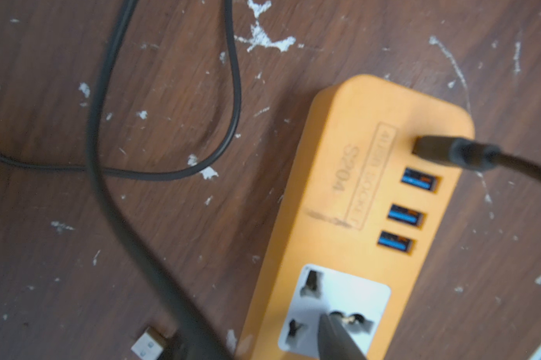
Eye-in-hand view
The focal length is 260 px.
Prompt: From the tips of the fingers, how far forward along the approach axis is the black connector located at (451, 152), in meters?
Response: 0.006 meters

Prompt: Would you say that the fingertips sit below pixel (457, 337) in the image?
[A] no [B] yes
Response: [A]

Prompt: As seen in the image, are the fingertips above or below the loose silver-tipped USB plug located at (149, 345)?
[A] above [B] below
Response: [A]

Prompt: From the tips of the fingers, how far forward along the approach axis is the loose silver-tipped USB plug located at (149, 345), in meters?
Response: 0.013 meters

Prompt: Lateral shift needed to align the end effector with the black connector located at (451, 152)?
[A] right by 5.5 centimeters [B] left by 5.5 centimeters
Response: [A]

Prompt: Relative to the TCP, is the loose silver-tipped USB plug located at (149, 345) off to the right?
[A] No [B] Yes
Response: [A]

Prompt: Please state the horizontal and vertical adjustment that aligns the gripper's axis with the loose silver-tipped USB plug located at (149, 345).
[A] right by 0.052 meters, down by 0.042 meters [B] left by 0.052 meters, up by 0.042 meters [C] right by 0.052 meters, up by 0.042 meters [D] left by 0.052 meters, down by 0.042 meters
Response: [D]

